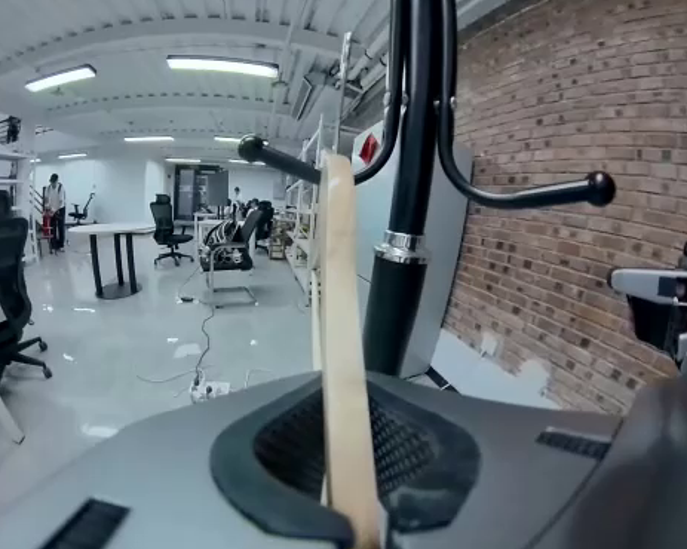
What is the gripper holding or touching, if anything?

It appears to be holding a pale wooden object seen nearly edge-on.

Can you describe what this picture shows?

A wide-angle view of a bright office or workshop with desks, chairs and a brick wall, with a black pole with curved arms and a pale wooden object close to the camera.

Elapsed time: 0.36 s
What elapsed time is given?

0.36 s

Please tell me the depth of the coat rack near column 405, row 186 as seen from the camera.

Around 0.17 m.

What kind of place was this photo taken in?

An open indoor office or workshop

